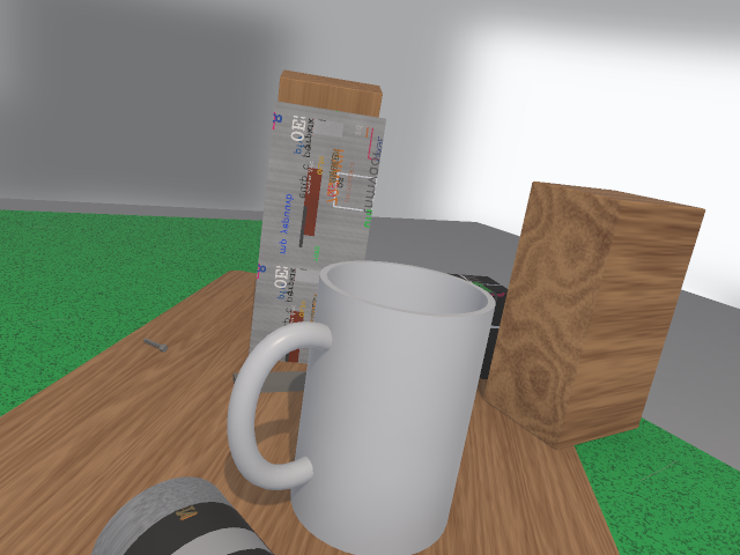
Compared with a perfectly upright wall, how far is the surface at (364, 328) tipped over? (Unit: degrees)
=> 0 deg
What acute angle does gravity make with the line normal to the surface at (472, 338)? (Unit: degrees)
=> 90 deg
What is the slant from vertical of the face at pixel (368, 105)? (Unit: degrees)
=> 12 deg
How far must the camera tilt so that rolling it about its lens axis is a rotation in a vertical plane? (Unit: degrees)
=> 15 deg
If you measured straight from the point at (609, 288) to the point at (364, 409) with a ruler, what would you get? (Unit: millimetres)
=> 172 millimetres
